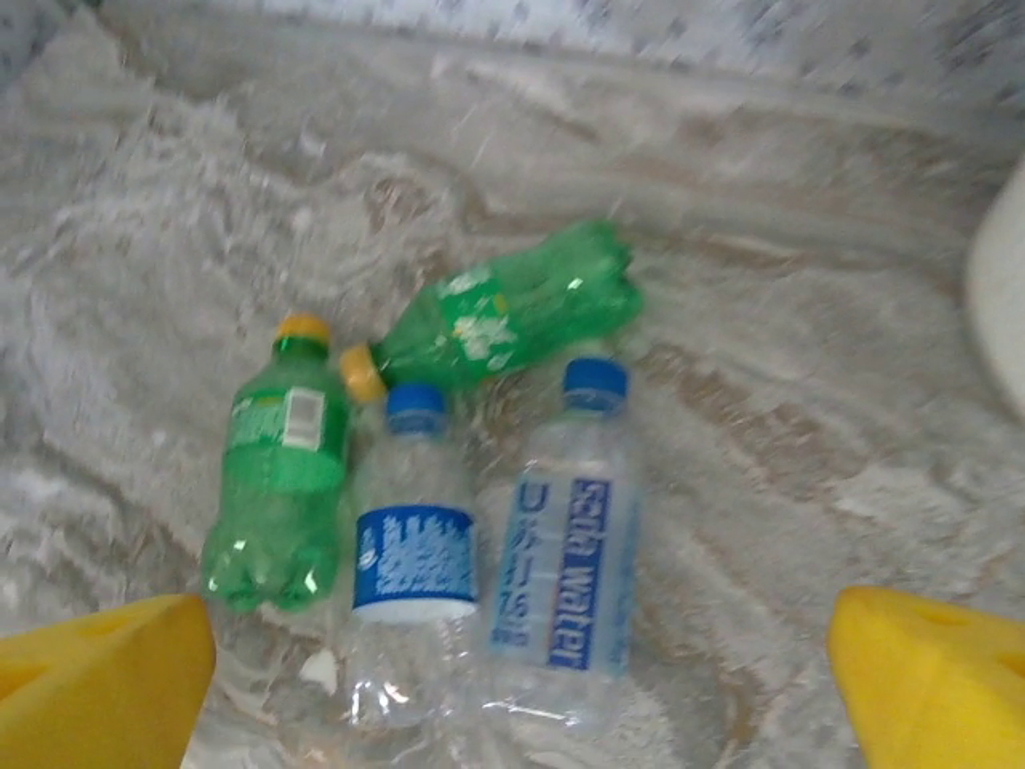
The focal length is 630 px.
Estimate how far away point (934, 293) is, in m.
0.330
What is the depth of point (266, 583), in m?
0.272
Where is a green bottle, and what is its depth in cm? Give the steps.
Pixel: (500, 316)
Edge pixels: (345, 382), (626, 265)
Apparent size = sqrt((626 - 345)**2 + (382 - 265)**2) = 304 px
Physical size ~ 15.6 cm
Distance = focal length * physical size / apparent size = 630 * 15.6 / 304 = 32.3 cm
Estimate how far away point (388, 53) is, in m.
0.488
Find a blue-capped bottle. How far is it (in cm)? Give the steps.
Pixel: (564, 593)
Edge pixels: (550, 718), (587, 359)
Apparent size = sqrt((587 - 550)**2 + (718 - 359)**2) = 361 px
Physical size ~ 15.6 cm
Distance = focal length * physical size / apparent size = 630 * 15.6 / 361 = 27.2 cm
